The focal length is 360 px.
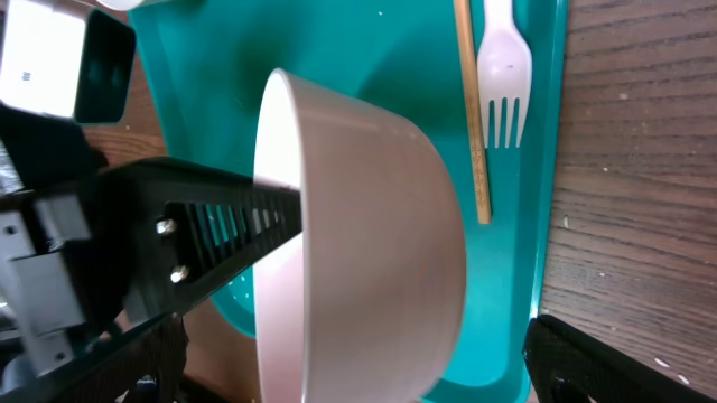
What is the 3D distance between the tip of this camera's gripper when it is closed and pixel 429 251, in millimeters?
37

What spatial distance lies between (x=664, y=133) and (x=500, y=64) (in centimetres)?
7.9

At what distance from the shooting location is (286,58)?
0.789ft

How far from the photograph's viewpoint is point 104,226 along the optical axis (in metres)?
0.128

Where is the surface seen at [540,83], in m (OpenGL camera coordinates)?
(0.086, 0.054, -0.167)

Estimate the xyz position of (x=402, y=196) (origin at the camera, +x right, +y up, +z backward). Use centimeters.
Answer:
(1.5, 0.1, -11.4)

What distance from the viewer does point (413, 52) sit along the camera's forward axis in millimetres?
198

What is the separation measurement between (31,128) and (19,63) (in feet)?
0.099

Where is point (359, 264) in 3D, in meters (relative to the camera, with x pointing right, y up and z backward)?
(0.001, -0.018, -0.102)

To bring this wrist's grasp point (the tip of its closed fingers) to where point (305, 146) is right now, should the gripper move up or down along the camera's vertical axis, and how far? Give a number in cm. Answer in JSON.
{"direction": "up", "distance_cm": 5.0}

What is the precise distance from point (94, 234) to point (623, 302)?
0.249 m

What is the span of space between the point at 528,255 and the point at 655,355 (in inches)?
3.48

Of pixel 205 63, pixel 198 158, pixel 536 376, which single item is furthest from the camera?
pixel 198 158

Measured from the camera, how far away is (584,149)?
179 millimetres

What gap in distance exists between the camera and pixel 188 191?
0.477 feet

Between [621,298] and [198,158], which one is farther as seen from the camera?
[198,158]

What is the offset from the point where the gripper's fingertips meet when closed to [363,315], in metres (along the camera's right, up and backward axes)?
(0.003, 0.002, -0.009)

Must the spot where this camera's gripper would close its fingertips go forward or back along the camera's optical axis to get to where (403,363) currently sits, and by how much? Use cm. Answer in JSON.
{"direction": "forward", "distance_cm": 2.3}

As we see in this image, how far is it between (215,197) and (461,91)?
0.135m

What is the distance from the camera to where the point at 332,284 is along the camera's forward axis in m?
0.098

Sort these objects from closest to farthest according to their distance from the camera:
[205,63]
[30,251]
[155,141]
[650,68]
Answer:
[30,251] < [650,68] < [205,63] < [155,141]

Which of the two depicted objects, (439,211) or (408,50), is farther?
(408,50)

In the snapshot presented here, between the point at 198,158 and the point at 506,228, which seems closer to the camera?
the point at 506,228

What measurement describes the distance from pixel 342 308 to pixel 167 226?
87mm

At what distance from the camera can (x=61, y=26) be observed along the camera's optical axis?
0.401 ft

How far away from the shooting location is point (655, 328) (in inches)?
7.59

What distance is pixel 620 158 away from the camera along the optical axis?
17.3 cm
